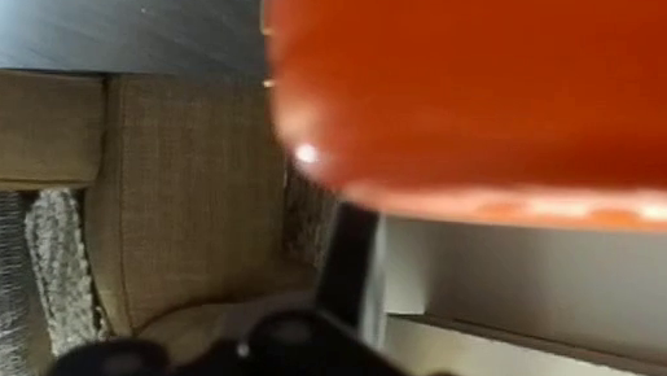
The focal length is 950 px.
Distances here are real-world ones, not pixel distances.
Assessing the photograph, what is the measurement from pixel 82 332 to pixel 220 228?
0.747ft

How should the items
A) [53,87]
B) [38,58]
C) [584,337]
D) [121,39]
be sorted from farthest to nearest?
[53,87], [584,337], [38,58], [121,39]

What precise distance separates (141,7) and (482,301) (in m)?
0.769

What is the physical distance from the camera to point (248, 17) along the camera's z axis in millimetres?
375

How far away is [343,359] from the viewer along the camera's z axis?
0.110 meters

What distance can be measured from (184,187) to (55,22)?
29.44 inches

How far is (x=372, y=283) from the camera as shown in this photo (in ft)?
0.451

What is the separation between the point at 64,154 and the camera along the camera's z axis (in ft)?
3.779

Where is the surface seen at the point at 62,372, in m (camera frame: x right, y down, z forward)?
(-0.029, 0.020, 0.111)

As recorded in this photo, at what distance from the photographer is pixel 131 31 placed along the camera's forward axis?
41.4 cm

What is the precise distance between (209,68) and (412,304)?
0.782 meters

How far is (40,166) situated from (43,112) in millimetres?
65

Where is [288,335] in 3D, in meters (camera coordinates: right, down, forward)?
(-0.005, 0.017, 0.115)

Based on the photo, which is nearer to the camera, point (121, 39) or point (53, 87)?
point (121, 39)

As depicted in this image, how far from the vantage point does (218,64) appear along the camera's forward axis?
462 mm

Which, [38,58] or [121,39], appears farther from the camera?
[38,58]

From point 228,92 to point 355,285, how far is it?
1.046 m

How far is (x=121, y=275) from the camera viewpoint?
1146 millimetres

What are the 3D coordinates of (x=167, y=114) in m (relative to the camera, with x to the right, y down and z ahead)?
(-0.192, -0.087, 1.150)

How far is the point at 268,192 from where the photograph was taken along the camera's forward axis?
3.929 feet

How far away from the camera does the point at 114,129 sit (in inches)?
46.03

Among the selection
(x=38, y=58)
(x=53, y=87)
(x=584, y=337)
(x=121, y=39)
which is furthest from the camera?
(x=53, y=87)
